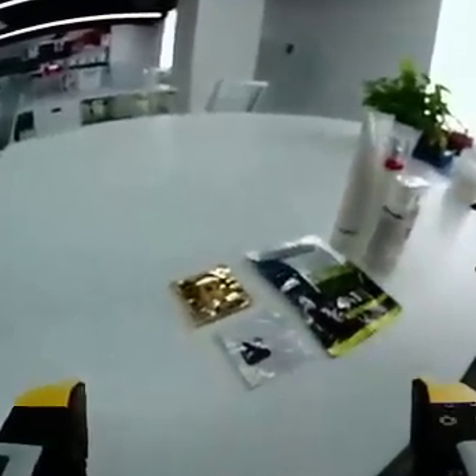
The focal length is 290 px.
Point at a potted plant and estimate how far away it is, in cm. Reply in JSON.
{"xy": [410, 98], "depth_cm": 81.1}
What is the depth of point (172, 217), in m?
0.407
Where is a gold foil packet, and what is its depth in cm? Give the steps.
Location: (213, 294)
Edge pixels: (184, 305), (239, 283)
Span in pixels = sqrt((239 - 184)**2 + (305 - 283)**2) = 59 px
Actual span ~ 6.4 cm
Distance = focal length * actual span / span in pixels = 290 * 6.4 / 59 = 31.5 cm
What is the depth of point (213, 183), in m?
0.512
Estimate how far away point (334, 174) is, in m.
0.627
